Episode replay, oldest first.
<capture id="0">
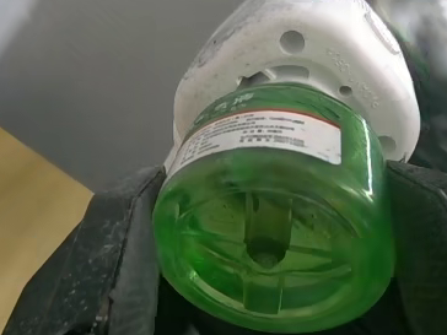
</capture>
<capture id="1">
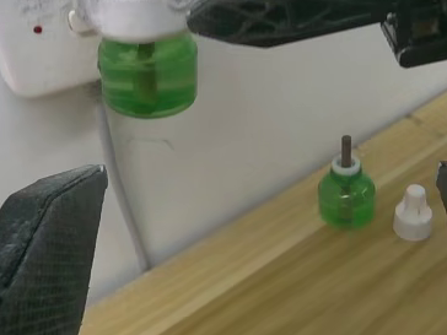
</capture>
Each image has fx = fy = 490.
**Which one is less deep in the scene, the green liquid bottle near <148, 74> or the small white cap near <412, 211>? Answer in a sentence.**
Of the green liquid bottle near <148, 74> and the small white cap near <412, 211>, the lower depth value goes to the green liquid bottle.

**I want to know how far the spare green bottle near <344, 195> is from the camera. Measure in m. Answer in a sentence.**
The spare green bottle near <344, 195> lies at roughly 0.372 m from the camera.

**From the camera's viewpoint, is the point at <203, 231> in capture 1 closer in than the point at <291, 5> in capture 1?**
No.

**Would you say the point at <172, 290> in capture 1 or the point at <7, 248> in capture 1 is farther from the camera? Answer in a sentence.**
Between the point at <172, 290> in capture 1 and the point at <7, 248> in capture 1, the greater distance from the camera belongs to the point at <172, 290> in capture 1.

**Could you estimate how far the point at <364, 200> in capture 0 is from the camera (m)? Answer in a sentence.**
The z-distance from the camera to the point at <364, 200> in capture 0 is 0.081 m.

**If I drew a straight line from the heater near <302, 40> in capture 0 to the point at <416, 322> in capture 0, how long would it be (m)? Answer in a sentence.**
The distance of the heater near <302, 40> in capture 0 from the point at <416, 322> in capture 0 is about 0.064 m.

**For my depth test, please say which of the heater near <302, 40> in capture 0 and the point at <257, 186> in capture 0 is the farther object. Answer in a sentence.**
Between the heater near <302, 40> in capture 0 and the point at <257, 186> in capture 0, the object deeper in the scene is the heater near <302, 40> in capture 0.

